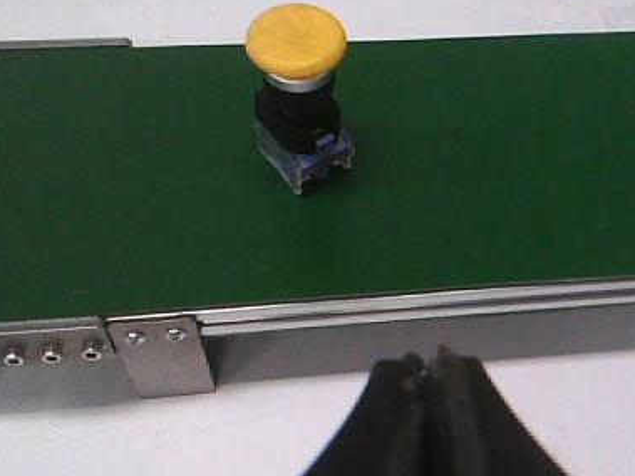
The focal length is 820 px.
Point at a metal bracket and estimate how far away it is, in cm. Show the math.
Location: (161, 349)
Edge pixels: (123, 359), (203, 353)
Apparent size = √((203 − 123)² + (359 − 353)²) = 80 px
Actual size ≈ 3.2 cm
Depth = focal length × actual size ÷ apparent size = 820 × 3.2 ÷ 80 = 32.8 cm
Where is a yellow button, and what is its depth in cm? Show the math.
Location: (295, 42)
Edge pixels: (247, 41), (345, 41)
Apparent size = 345 − 247 = 98 px
Actual size ≈ 3.6 cm
Depth = focal length × actual size ÷ apparent size = 820 × 3.6 ÷ 98 = 30.1 cm
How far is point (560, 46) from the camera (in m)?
0.427
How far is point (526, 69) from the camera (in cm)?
41.6
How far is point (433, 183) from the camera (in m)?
0.369
